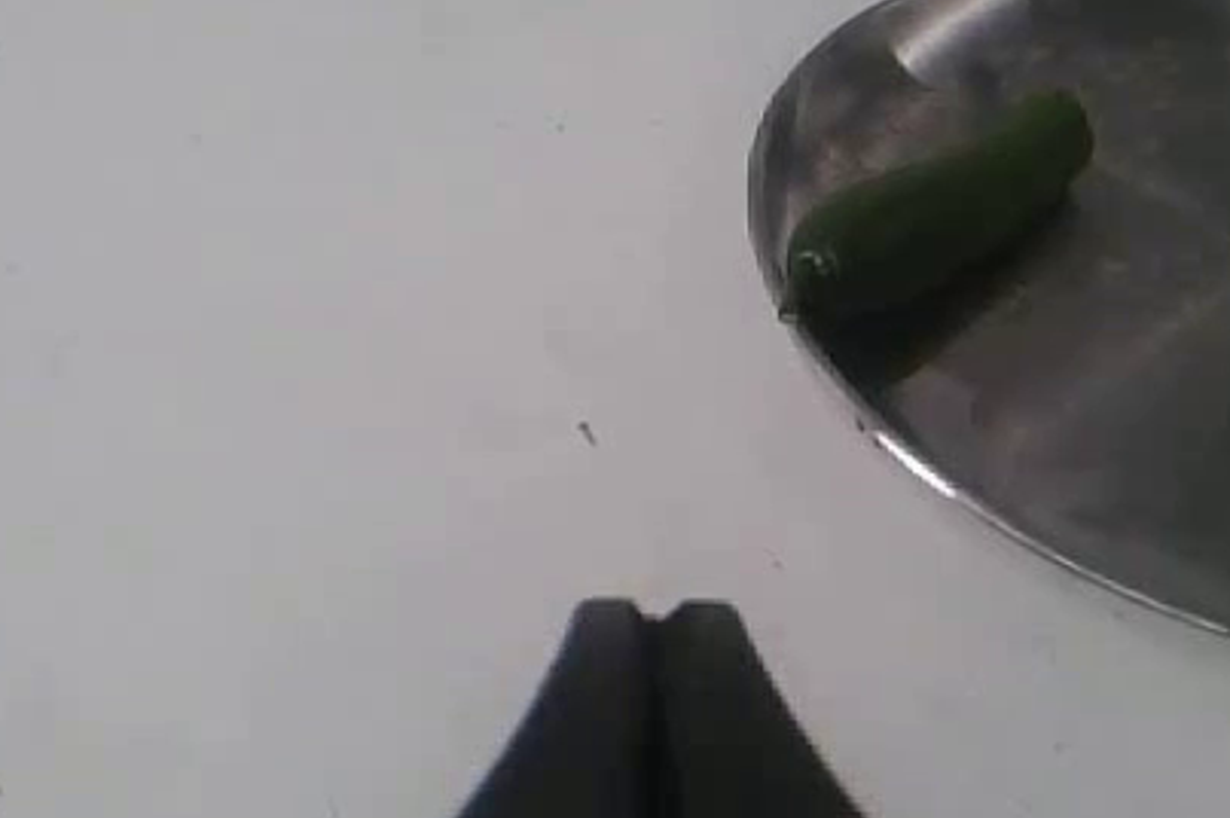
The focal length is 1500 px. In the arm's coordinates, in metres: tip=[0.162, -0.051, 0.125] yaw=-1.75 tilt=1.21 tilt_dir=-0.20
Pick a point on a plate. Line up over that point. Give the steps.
Plate: pixel (895, 437)
Spot straight below the gripper: below the picture
Error right in the picture ≈ 0.061 m
Error up in the picture ≈ 0.154 m
Picture right, in the arm's axes = (cos(yaw), sin(yaw)) = (cos(-1.75), sin(-1.75)) = (-0.178, -0.984)
Picture up, in the arm's axes = (-sin(yaw), cos(yaw)) = (0.984, -0.178)
Move = error right × picture right + error up × picture up = 0.061 × (-0.178, -0.984) + 0.154 × (0.984, -0.178) = (0.141, -0.087) m
Goal = tip + move = (0.162, -0.051) + (0.141, -0.087) = (0.303, -0.138) m
Distance to move = √(0.141² + (-0.087)²) = 0.166 m
Lined up already (within 0.02 m)? 0.166 ≥ 0.02, so no
